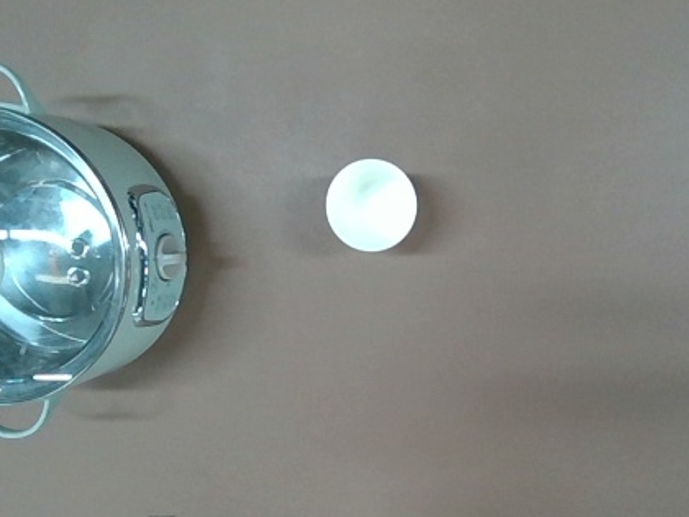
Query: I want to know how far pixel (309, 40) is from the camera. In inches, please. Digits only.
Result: 24.6
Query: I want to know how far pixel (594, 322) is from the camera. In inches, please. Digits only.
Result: 23.6
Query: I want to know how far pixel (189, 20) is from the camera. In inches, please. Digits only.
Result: 25.2
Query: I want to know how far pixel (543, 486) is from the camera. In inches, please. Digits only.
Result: 24.2
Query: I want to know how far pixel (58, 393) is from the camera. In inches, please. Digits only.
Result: 21.2
